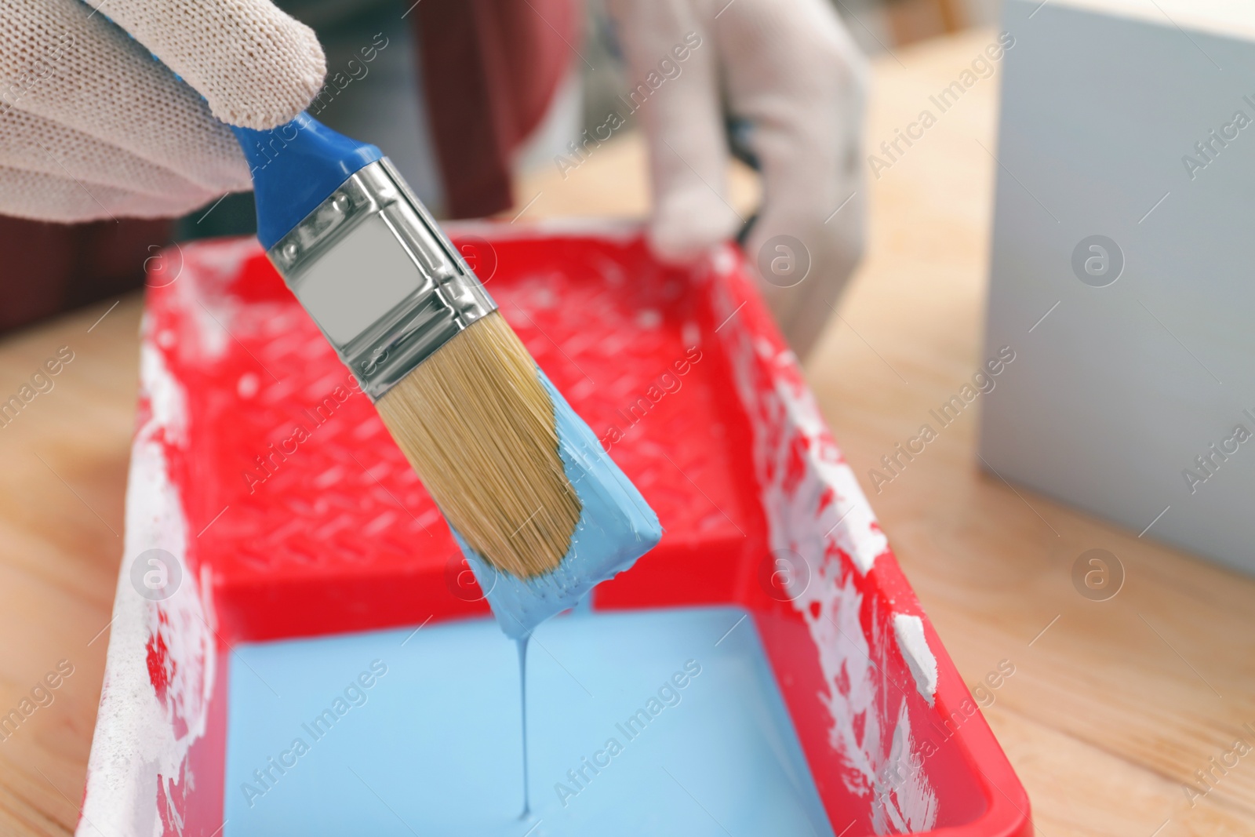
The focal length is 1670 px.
In this image, is the metal ferrule on brush at (380, 276) narrower than 80 mm? (Y/N) Y.
What's the depth to the brush bristle at (489, 447)? Around 394 mm.
